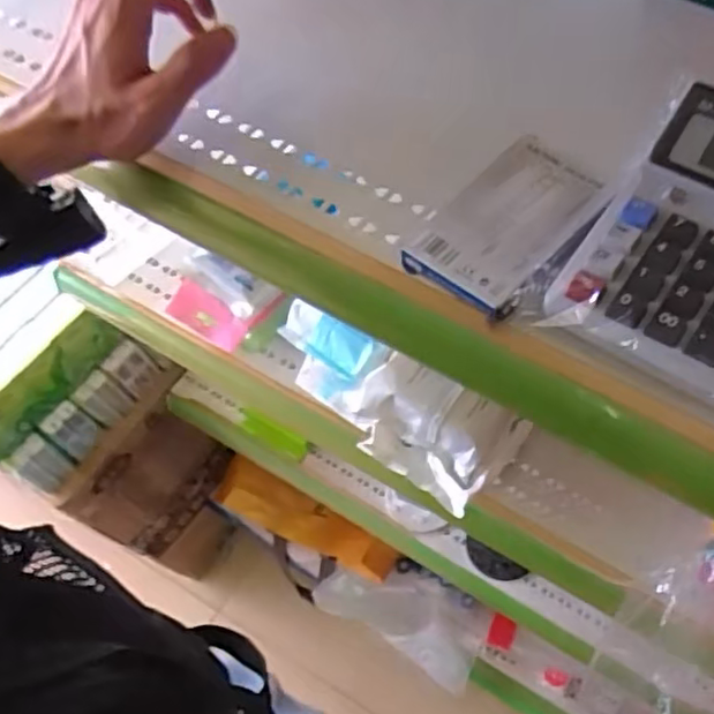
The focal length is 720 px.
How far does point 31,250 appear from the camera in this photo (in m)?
0.486

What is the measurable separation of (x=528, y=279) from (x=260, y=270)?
0.564ft

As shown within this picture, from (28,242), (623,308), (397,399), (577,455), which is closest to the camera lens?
(623,308)

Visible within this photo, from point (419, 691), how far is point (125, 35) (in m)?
1.202

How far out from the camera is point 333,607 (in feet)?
4.222

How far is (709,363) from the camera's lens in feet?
1.000

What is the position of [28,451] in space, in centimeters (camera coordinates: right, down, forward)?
(-43.3, 13.7, 105.5)

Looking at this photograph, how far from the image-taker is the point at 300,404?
0.719 metres

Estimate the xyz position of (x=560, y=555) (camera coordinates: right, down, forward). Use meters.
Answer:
(0.174, 0.171, 0.582)

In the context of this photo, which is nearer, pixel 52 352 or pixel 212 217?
pixel 212 217

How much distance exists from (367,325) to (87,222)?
0.192 m

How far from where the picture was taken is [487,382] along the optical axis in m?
0.370

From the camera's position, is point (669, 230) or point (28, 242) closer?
point (669, 230)

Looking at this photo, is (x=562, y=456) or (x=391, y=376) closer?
(x=391, y=376)

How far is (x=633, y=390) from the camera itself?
322 millimetres

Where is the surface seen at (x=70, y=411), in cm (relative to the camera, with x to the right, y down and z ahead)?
(-38.6, 8.5, 108.1)

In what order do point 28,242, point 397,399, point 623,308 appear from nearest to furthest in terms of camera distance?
point 623,308
point 28,242
point 397,399

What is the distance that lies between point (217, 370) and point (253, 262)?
35.5 cm

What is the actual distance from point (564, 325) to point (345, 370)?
1.014 feet

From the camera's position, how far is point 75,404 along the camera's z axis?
1.084 metres

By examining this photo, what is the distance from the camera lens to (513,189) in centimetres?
39.2

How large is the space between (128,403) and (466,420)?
728mm

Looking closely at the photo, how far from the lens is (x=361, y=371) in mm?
616
